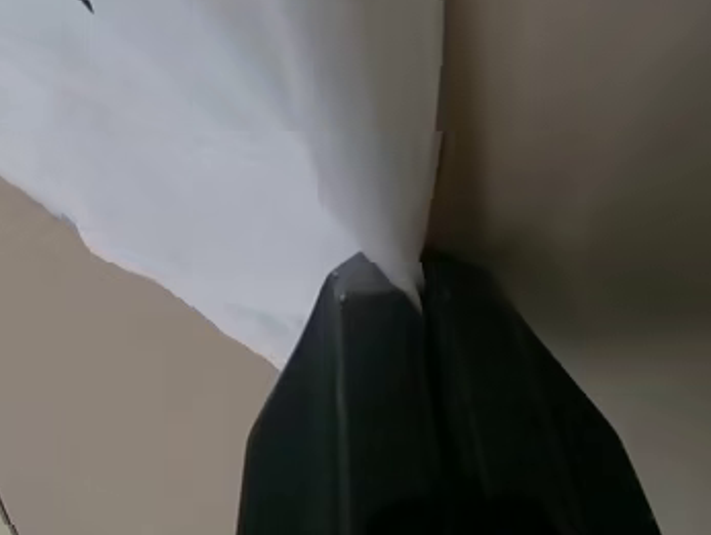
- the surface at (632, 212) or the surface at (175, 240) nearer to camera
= surface at (632, 212)
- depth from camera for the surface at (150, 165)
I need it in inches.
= 4.9
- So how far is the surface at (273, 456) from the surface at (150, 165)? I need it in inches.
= 2.7
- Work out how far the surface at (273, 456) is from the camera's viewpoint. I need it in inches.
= 2.7
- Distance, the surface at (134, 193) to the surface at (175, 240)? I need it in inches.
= 0.4
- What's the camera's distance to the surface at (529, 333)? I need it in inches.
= 2.9
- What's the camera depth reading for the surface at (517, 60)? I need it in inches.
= 3.2
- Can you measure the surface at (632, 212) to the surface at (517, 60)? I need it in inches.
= 0.7
